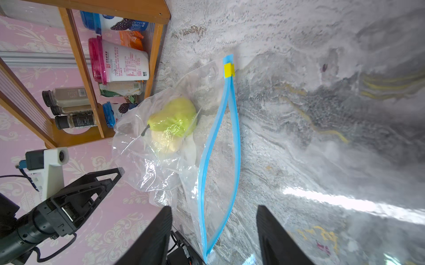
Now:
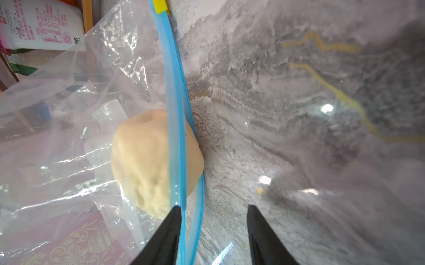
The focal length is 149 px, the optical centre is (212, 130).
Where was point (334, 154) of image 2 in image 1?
[301, 141]
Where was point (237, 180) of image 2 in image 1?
[254, 163]
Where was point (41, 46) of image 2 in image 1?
[125, 79]
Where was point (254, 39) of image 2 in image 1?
[262, 84]
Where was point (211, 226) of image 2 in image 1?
[237, 201]
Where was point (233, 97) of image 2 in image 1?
[252, 112]
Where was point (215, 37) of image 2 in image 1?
[241, 80]
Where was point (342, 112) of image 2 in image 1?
[302, 120]
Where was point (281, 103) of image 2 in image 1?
[276, 116]
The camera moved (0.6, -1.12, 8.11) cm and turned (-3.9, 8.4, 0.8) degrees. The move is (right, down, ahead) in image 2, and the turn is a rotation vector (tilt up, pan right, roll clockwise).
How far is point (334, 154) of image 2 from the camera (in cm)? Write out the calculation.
Match in image 1: (301, 141)
Lens distortion: small
With the camera's turn undone = (301, 141) rotated by (3.9, -8.4, -0.8) degrees = (273, 129)
Shift in x = 273 - 334 = -61 px
Pixels from centre = 273 - 212 = 61 px
Depth = (focal length * move right - pixels from centre * move ahead) / shift = (149 * 0.6 - 61 * 8.11) / (-61) = (89.4 - 494.71) / (-61) = -405.31 / (-61) = 6.6 cm
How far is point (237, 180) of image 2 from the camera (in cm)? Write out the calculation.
Match in image 1: (254, 163)
Lens distortion: small
With the camera's turn undone = (254, 163) rotated by (3.9, -8.4, -0.8) degrees = (231, 151)
Shift in y = 151 - 180 = -29 px
Pixels from centre = 151 - 130 = 21 px
Depth = (focal length * move down - pixels from centre * move ahead) / shift = (149 * (-1.12) - 21 * 8.11) / (-29) = (-166.88 - 170.31) / (-29) = -337.19 / (-29) = 11.6 cm
